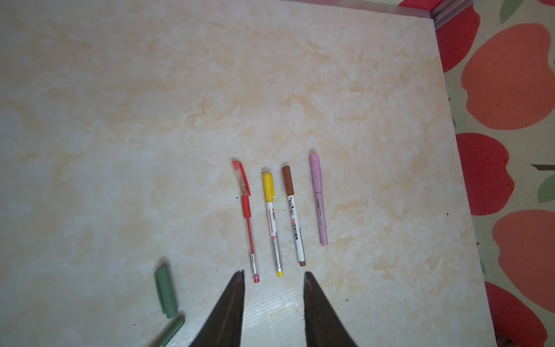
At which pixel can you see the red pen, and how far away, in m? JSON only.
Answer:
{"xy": [246, 219], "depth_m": 0.278}

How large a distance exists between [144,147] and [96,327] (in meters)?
0.20

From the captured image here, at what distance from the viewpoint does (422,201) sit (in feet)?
1.25

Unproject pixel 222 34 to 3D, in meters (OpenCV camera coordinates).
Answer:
(-0.077, -0.192, 0.294)

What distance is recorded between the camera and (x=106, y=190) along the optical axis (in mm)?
234

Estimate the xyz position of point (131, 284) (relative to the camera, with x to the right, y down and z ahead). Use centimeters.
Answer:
(-17.0, 12.9, 23.3)

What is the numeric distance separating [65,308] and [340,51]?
1.685 feet

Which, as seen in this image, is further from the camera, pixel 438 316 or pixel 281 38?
pixel 438 316

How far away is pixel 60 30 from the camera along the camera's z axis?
0.24 m

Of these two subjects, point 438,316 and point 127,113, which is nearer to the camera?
point 127,113

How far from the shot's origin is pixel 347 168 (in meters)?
0.34

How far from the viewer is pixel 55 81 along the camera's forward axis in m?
0.23

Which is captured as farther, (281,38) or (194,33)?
(281,38)

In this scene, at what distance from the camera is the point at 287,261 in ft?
0.95

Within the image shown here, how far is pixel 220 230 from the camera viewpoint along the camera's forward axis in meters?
0.27

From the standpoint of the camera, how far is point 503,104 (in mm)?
401

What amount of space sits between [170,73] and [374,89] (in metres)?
0.35

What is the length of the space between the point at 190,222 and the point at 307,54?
31.4 cm
